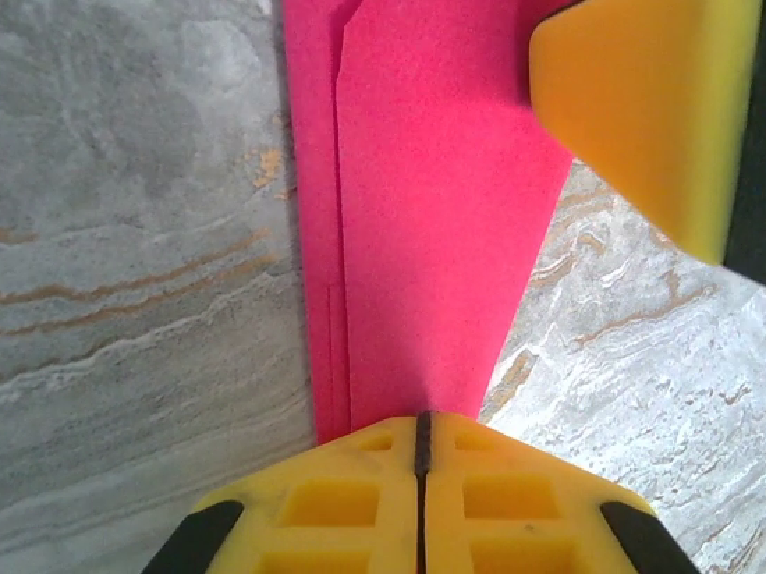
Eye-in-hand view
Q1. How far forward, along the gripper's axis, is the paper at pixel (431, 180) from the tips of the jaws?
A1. 10 millimeters.

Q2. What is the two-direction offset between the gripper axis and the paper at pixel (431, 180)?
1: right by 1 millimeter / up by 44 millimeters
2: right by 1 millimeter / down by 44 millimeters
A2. 1

